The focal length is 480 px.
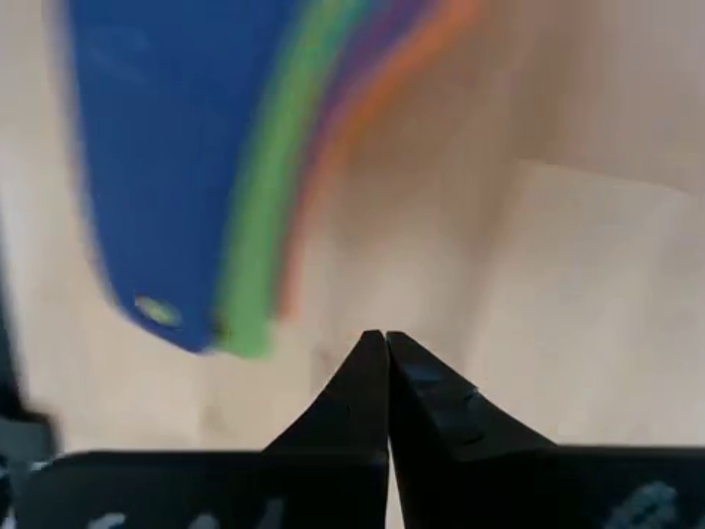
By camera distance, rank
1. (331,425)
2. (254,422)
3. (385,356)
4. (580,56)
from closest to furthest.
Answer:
1. (331,425)
2. (385,356)
3. (580,56)
4. (254,422)

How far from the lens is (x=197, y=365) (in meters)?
0.196

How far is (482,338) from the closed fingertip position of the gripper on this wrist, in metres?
0.056

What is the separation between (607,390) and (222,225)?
0.137 metres

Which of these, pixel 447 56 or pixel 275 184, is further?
pixel 275 184

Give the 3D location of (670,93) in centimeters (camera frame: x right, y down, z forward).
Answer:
(7.8, -4.2, 11.7)

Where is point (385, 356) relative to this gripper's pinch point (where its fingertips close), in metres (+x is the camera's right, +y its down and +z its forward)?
(-0.002, -0.002, -0.020)

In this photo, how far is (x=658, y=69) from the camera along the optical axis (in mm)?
116

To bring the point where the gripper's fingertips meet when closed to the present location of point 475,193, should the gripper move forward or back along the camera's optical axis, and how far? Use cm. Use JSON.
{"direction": "forward", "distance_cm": 3.0}

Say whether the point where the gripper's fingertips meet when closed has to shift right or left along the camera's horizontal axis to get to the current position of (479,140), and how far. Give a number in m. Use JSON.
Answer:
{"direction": "right", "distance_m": 0.027}

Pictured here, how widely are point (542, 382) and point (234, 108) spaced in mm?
132

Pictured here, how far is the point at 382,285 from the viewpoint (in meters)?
0.158

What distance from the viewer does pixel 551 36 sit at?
120 millimetres

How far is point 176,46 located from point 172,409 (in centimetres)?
14.8

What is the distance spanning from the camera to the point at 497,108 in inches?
5.11

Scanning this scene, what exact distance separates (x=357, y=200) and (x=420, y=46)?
4.7 cm

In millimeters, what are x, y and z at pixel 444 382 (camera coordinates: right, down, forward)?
(15, 19, 78)

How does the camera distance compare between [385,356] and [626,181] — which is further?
[626,181]

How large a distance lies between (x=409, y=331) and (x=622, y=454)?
4.96 inches

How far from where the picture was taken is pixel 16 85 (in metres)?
0.173

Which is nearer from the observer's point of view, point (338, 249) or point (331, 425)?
point (331, 425)

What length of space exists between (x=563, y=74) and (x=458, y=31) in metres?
0.029

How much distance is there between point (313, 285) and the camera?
166 mm

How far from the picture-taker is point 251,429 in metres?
0.199

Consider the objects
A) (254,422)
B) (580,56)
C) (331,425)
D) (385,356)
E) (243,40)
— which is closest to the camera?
(331,425)

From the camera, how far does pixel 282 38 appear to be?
14.0 cm

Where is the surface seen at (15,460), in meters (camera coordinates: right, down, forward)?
(-0.179, 0.104, 0.246)
